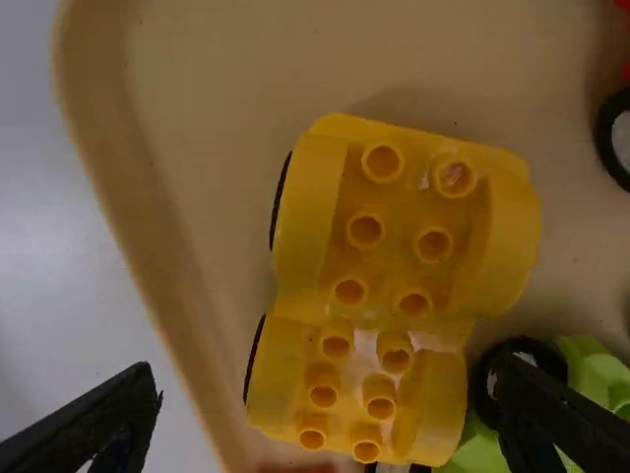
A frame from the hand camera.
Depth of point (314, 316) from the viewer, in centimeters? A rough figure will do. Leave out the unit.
10
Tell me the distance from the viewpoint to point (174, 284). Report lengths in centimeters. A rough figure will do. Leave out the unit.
12
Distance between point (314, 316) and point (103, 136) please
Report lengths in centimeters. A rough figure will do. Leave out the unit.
8
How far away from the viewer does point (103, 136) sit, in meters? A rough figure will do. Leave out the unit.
0.11
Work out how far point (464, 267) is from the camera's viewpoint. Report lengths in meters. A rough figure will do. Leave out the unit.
0.09
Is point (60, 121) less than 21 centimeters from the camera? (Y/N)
Y
